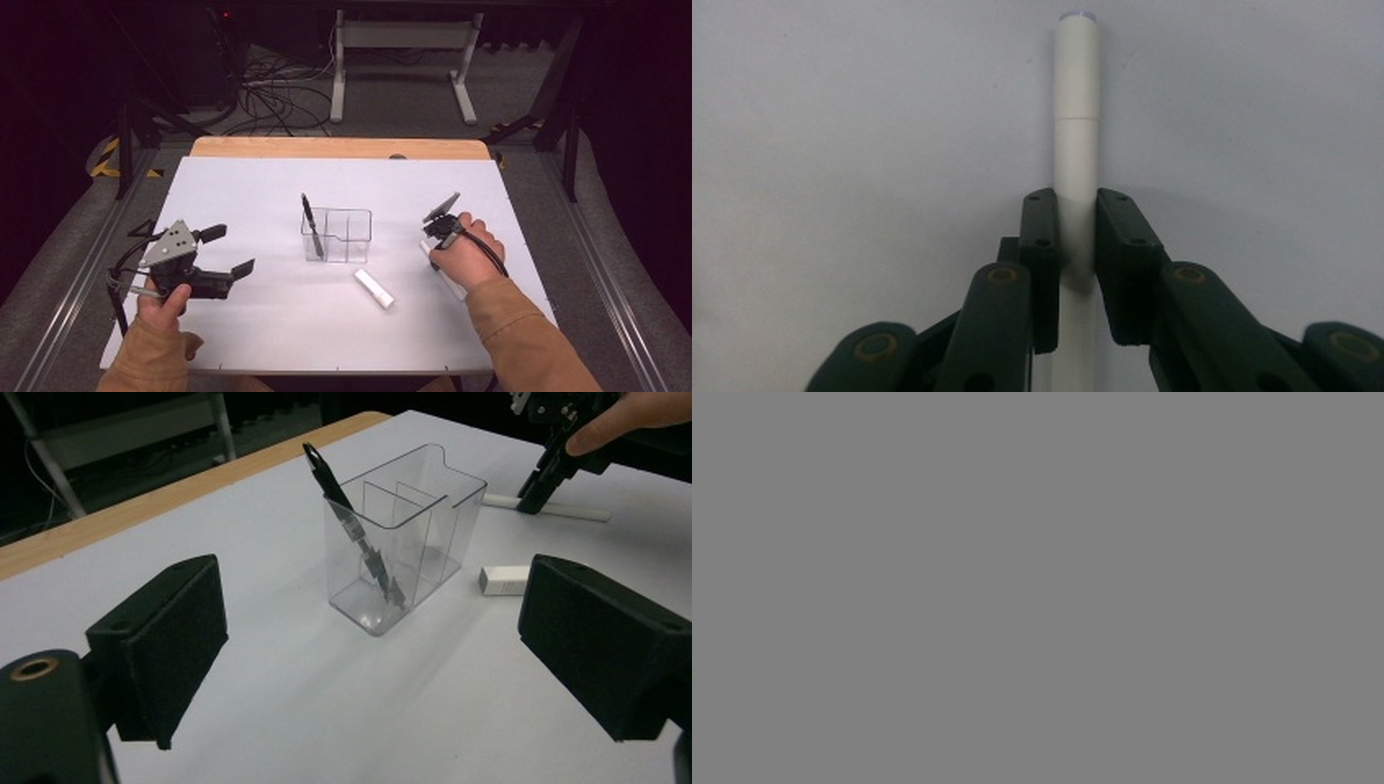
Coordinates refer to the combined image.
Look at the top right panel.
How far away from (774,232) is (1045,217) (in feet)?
0.29

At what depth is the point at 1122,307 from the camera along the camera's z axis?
71 millimetres

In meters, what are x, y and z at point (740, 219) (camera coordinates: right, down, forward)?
(-0.090, 0.007, 0.106)

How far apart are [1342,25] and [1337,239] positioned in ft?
0.21

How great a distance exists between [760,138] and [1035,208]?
0.09 meters

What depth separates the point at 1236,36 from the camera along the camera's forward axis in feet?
0.34

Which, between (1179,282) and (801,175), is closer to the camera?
(1179,282)

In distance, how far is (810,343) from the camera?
0.11 meters

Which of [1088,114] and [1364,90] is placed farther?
[1364,90]

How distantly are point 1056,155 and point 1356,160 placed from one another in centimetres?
9.7

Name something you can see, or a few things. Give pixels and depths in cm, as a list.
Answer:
- white marker [1076, 98]: 8.1 cm

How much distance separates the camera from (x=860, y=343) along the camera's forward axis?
0.175 ft

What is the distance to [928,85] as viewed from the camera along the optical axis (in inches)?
4.08

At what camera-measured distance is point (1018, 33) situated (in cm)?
10.3

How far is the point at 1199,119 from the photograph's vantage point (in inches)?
4.17

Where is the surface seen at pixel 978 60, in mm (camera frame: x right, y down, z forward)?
(-17, -40, 103)

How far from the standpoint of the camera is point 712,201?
10.6 cm
